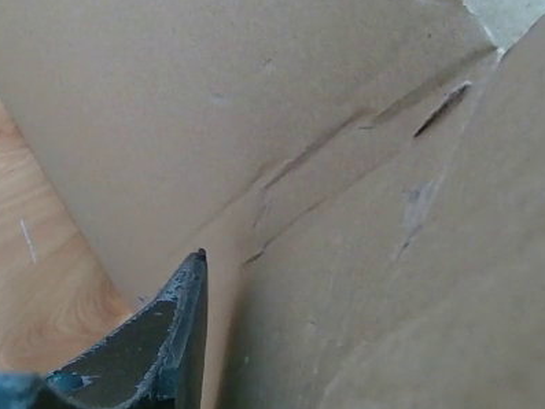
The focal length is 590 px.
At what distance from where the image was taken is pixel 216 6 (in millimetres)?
141

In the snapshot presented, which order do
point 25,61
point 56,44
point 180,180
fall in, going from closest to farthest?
1. point 180,180
2. point 56,44
3. point 25,61

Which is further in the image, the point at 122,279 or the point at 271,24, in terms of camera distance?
the point at 122,279

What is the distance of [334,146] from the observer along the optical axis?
0.407 feet

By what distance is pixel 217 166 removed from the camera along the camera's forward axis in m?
0.16

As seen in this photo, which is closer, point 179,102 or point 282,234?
point 282,234

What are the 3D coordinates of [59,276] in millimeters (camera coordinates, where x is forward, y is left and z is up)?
(294, 108, -36)

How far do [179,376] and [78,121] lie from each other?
0.17 meters

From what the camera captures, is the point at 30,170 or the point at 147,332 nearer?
the point at 147,332

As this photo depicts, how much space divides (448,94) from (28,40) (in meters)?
0.19

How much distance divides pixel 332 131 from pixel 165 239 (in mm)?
100

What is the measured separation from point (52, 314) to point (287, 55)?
0.698 feet

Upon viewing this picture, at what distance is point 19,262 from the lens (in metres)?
0.29

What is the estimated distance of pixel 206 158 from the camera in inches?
6.47

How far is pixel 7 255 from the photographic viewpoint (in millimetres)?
286

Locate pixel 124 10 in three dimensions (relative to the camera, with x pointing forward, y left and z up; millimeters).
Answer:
(169, 43, 56)

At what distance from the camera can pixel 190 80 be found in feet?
0.52

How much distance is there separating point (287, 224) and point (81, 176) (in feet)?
0.48

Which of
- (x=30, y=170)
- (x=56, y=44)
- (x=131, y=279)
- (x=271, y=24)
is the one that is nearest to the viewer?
(x=271, y=24)

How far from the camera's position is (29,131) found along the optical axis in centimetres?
28.8

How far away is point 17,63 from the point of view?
0.25m

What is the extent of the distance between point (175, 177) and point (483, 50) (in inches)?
4.23

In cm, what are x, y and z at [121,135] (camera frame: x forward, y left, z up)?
(20.2, 5.2, 2.4)
